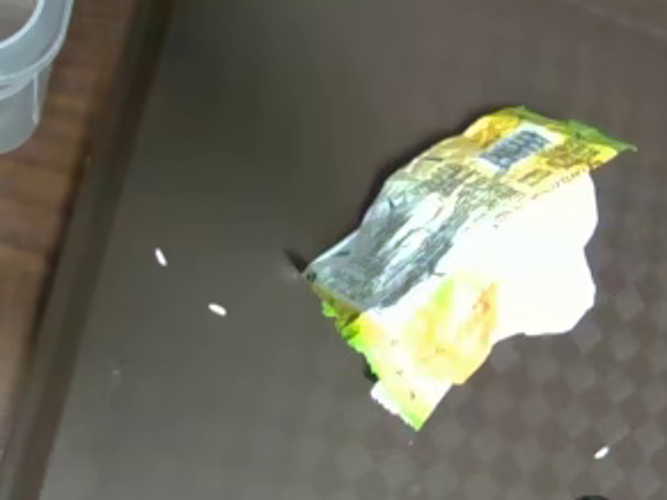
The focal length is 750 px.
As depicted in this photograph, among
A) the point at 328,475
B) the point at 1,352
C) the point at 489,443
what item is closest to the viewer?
the point at 1,352

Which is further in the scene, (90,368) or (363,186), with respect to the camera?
(363,186)

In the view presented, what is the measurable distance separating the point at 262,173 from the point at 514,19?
137mm

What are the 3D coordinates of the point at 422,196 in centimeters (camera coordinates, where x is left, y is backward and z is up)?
(-3.1, -28.3, 1.9)

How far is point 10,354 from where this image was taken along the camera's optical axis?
24.9cm

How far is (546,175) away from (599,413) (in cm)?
10.7

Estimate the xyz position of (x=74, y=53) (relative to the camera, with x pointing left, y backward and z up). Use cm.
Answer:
(10.0, -27.8, 7.6)

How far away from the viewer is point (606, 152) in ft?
0.950

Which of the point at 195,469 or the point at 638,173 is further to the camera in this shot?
the point at 638,173

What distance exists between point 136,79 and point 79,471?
14.8cm

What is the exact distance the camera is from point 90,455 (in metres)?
0.249

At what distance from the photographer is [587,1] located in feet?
1.185

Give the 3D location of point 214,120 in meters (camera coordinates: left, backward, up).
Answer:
(0.047, -0.289, 0.050)

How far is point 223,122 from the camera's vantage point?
0.290 m

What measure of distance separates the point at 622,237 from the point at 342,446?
0.504ft

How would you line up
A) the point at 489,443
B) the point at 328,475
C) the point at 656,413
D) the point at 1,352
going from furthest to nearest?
the point at 656,413 → the point at 489,443 → the point at 328,475 → the point at 1,352

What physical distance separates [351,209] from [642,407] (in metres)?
0.147

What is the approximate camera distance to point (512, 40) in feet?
1.125

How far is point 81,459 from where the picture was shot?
0.248 m

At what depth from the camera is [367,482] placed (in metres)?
0.283

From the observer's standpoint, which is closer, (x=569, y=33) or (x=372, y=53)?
(x=372, y=53)

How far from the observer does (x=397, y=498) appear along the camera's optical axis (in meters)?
0.286
